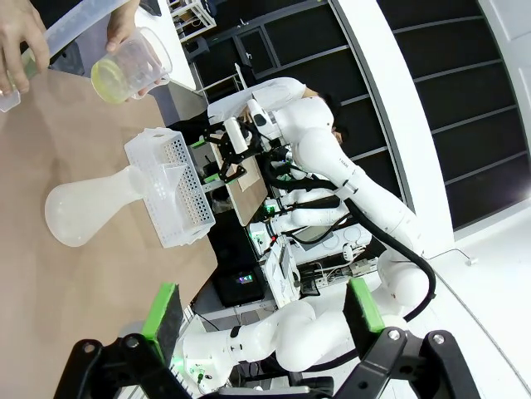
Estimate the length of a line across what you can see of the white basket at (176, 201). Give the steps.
Real size ≈ 29.3 cm
Opposite edges: (147, 129), (191, 242)
Size in the image = √((191 − 147)² + (242 − 129)²) = 121 px
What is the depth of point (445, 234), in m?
4.029
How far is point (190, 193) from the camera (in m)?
0.882
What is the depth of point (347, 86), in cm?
427.5
